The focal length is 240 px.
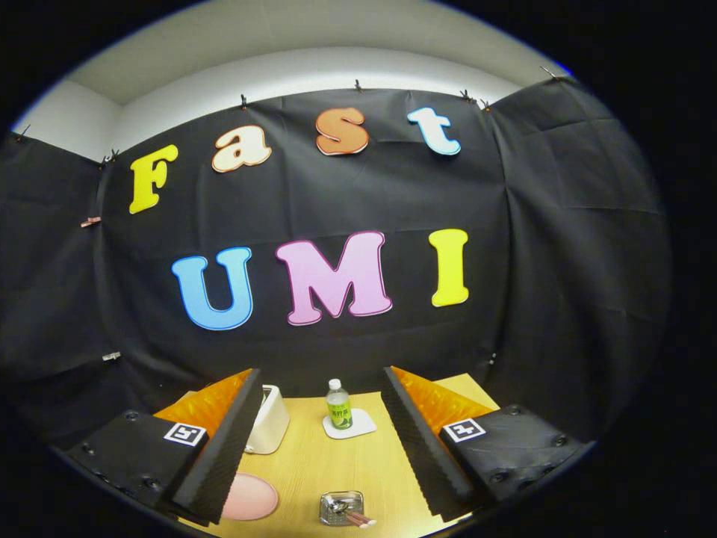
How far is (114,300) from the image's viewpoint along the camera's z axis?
2.246ft

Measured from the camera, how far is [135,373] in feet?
2.317

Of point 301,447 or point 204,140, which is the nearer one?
point 301,447

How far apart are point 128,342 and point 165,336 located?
28.3 cm

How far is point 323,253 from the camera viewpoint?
786 mm

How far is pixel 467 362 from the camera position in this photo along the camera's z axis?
870 millimetres

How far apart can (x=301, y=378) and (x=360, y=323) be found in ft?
1.087

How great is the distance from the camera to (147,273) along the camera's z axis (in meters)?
0.722

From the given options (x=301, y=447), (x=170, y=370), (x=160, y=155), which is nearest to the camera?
(x=301, y=447)

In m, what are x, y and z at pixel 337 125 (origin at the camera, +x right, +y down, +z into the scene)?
(-0.053, -0.617, 0.765)

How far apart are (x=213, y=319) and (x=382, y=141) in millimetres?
977

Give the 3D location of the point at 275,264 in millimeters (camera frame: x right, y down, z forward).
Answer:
(-270, -20, 774)

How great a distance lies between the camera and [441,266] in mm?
829

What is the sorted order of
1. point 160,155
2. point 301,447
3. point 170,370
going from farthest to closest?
point 170,370 > point 160,155 > point 301,447

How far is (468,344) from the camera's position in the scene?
34.00 inches

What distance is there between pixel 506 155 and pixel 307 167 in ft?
2.760

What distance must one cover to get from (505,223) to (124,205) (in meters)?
1.640

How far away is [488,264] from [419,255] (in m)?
0.294

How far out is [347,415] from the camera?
0.532 m

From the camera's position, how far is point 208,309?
0.761 meters

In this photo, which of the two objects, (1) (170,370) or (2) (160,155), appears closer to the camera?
(2) (160,155)

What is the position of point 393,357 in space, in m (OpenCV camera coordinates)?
(0.138, 0.366, 0.835)
